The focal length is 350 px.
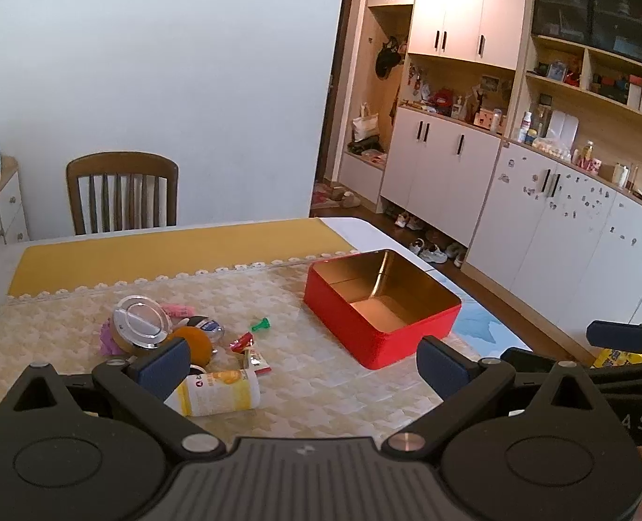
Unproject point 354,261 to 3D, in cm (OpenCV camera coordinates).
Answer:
(5.7, 0.2, 59.6)

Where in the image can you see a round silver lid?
(141, 321)

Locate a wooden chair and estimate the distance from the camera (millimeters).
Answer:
(122, 192), 1164 millimeters

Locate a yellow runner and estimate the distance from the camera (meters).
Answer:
[176,253], 0.613 meters

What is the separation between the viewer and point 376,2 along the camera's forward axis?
2.494 meters

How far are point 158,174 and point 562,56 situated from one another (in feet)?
7.765

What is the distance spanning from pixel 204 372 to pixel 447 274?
7.109ft

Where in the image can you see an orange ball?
(195, 344)

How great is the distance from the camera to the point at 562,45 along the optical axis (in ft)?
4.774

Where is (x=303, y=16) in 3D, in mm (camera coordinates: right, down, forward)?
(-61, -1002, 1192)

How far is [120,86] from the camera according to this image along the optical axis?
986mm

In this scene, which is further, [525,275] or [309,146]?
[525,275]

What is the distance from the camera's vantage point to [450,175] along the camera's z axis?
232.1cm

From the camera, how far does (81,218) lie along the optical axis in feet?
3.637

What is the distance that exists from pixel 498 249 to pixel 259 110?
1.686 m

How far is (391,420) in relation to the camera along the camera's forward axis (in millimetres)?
381

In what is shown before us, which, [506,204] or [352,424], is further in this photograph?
[506,204]

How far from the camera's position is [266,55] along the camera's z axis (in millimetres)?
1215

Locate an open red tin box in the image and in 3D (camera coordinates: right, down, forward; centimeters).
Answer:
(383, 307), at (10.9, 8.1, 60.2)

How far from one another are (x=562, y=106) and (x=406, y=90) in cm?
128.1

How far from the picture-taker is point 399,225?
2858mm

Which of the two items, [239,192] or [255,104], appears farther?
[239,192]
